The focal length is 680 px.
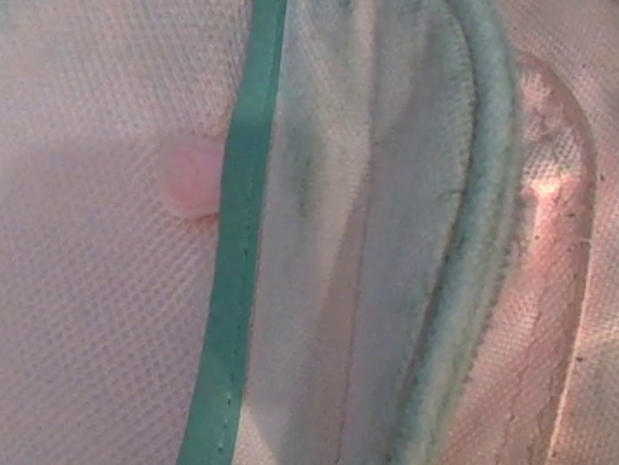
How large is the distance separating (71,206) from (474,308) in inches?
3.35

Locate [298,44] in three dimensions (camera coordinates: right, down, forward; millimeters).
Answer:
(-2, -30, 113)

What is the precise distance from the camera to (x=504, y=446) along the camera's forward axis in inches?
3.46

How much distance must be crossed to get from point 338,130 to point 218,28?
3.3cm

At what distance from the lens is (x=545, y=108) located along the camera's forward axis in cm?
9.7

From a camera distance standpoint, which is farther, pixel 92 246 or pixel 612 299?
pixel 92 246

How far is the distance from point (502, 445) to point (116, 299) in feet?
0.238

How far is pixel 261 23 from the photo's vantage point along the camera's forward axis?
0.119m

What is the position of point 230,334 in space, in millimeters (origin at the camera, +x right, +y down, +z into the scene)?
(-13, 17, 111)

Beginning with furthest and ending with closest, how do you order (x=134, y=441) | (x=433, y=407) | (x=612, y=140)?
(x=134, y=441)
(x=612, y=140)
(x=433, y=407)

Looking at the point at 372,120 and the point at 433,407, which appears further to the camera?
the point at 372,120

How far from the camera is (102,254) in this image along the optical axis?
4.99 inches

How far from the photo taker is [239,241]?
0.371 ft

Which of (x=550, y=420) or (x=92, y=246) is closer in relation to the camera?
(x=550, y=420)

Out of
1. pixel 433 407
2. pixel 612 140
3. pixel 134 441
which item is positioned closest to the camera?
pixel 433 407

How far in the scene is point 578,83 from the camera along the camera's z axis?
0.099 m

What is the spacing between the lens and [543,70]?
0.099 m

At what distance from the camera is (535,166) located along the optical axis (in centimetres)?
9.4

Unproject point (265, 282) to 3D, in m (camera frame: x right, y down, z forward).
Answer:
(-0.007, 0.008, 0.109)

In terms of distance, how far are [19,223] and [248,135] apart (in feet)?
0.174

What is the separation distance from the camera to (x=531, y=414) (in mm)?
88

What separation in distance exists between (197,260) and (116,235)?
0.018m
